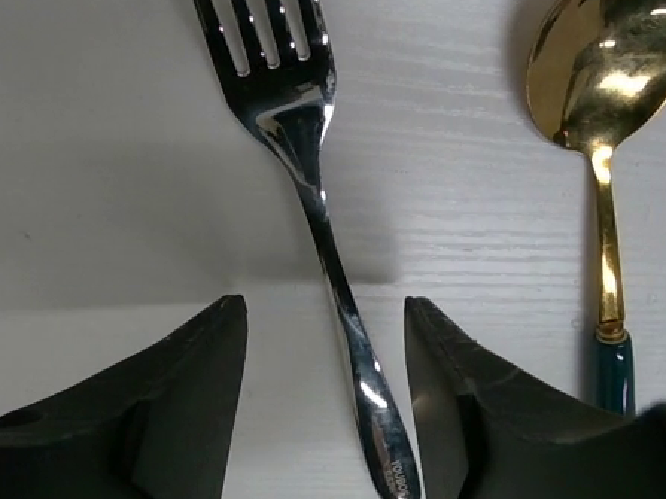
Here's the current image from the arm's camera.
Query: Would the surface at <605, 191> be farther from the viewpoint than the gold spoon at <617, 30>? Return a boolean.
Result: true
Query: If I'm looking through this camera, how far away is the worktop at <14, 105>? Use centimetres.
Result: 12.9 centimetres
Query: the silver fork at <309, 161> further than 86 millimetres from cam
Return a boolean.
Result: true
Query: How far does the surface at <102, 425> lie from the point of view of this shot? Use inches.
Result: 2.8 inches
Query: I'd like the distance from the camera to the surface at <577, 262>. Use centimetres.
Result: 16.2 centimetres
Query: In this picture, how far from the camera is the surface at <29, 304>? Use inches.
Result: 5.9 inches
